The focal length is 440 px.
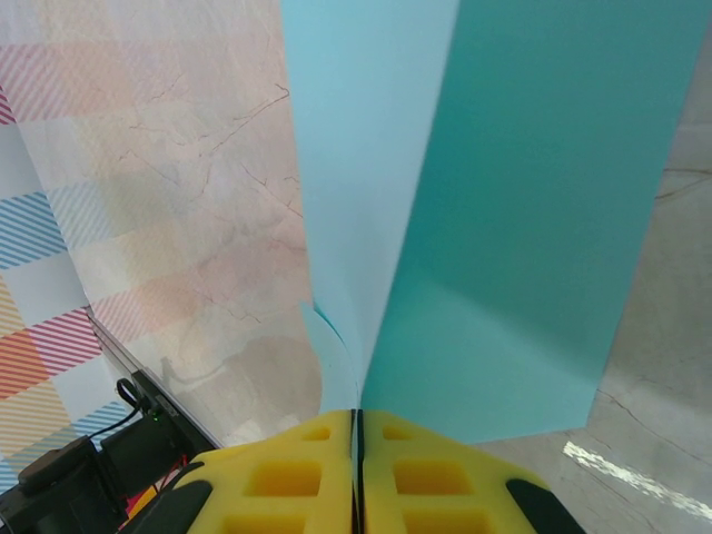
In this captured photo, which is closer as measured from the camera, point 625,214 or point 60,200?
point 625,214

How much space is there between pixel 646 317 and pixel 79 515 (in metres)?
0.43

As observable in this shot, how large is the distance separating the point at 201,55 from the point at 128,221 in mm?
188

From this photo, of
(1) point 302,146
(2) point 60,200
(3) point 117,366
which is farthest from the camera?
(3) point 117,366

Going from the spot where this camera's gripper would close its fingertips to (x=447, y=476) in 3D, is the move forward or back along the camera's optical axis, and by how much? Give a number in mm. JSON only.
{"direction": "back", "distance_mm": 23}

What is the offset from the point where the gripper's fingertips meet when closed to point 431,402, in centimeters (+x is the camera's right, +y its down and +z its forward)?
(2.2, 0.5, 3.7)

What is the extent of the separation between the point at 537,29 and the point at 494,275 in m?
0.05

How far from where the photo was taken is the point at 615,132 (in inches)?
2.96

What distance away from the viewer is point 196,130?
0.626 feet

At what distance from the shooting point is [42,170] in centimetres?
49.4

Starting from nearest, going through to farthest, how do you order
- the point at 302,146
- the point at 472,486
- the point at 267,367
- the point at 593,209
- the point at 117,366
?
the point at 472,486
the point at 593,209
the point at 302,146
the point at 267,367
the point at 117,366

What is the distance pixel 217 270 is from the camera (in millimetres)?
229

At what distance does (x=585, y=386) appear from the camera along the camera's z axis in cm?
9.8

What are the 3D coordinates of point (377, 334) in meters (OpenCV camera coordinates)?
(0.008, 0.020, 0.135)

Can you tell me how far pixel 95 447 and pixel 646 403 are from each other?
0.43 meters

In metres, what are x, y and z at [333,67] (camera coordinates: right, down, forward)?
(-0.005, -0.053, 0.115)

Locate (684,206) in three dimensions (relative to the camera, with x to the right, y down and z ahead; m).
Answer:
(0.057, -0.011, 0.074)

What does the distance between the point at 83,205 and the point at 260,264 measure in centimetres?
30.0

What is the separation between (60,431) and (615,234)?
0.79 meters

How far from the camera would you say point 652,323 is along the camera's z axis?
84 mm

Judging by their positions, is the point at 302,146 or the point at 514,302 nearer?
the point at 514,302

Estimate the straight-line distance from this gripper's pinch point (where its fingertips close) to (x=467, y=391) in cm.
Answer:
4.0

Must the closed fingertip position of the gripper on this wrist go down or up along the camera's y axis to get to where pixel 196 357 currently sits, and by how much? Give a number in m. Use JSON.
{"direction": "down", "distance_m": 0.030}

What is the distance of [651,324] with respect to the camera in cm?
8.4

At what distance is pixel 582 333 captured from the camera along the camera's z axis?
0.304ft

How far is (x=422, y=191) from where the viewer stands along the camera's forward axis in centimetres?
10.6
